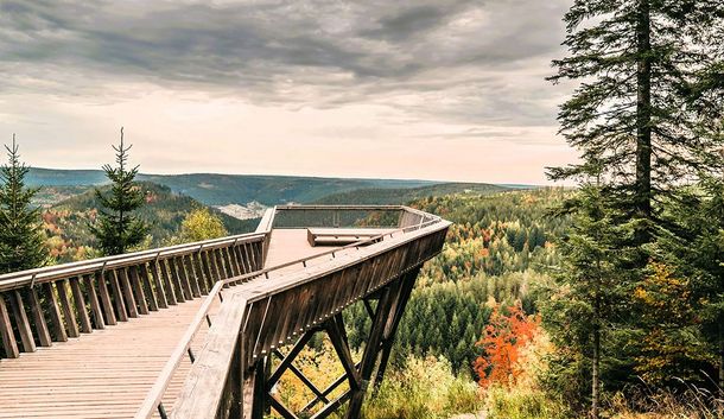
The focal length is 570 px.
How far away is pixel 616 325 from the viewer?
15867 millimetres

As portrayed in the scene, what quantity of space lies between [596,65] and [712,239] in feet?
22.2

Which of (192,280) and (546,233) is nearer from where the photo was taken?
(192,280)

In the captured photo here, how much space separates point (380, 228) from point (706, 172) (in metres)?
13.2

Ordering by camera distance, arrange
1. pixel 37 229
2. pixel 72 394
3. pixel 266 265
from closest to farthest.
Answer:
1. pixel 72 394
2. pixel 266 265
3. pixel 37 229

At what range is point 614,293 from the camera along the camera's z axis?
52.1 feet

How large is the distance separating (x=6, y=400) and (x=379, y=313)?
8.69 metres

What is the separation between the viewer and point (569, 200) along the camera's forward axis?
1800cm

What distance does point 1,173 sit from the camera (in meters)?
31.4

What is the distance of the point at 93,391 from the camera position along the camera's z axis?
642cm

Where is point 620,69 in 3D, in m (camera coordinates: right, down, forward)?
(7.98, -4.33, 17.72)

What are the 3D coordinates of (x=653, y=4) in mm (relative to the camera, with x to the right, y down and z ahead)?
(8570, -6039, 16859)

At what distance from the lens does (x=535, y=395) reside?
16.1 m

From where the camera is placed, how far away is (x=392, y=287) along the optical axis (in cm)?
1442

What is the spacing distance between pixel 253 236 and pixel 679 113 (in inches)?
503

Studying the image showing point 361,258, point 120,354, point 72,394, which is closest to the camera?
point 72,394

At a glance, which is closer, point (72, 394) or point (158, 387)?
point (158, 387)

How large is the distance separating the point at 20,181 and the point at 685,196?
31450 mm

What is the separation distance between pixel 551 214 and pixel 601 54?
17.3 ft

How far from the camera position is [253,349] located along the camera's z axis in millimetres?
6766

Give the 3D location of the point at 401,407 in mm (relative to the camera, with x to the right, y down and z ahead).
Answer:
(964, 4806, 13898)

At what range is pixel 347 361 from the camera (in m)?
11.5

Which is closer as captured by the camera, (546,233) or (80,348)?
(80,348)
